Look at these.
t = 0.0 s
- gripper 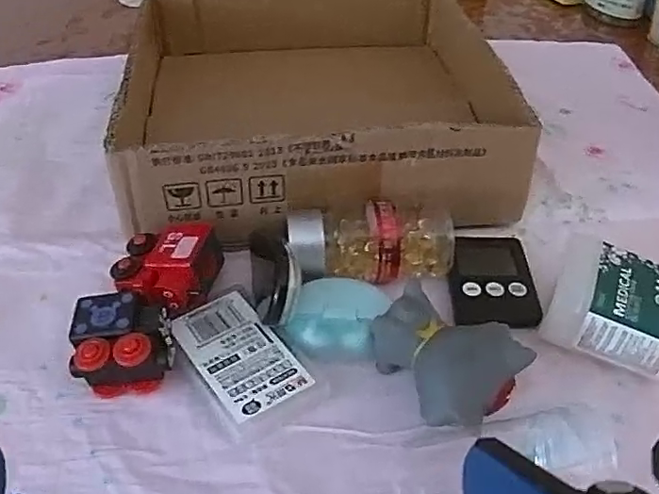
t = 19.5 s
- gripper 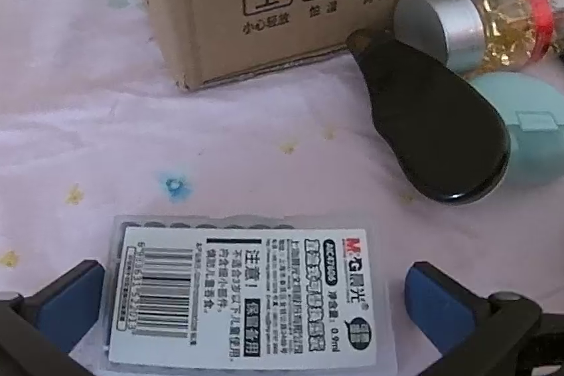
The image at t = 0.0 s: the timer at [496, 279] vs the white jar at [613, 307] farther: the timer
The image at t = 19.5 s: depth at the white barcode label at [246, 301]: 5.4 inches
